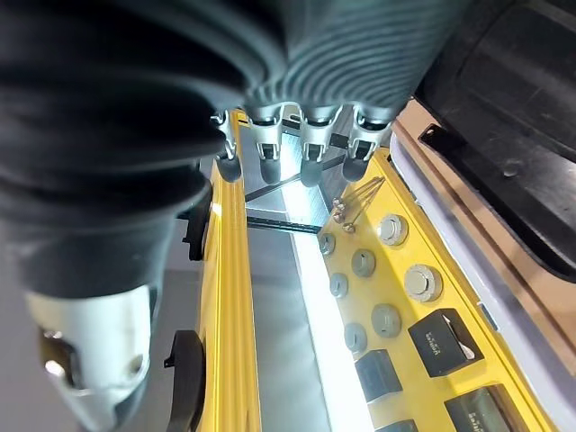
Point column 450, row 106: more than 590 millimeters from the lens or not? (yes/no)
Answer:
No
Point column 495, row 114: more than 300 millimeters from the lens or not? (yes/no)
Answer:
No
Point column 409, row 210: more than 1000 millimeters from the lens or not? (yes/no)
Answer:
No
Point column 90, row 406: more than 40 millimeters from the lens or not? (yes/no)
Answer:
Yes
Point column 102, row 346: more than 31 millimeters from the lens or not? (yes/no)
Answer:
Yes
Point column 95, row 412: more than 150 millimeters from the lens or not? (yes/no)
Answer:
No
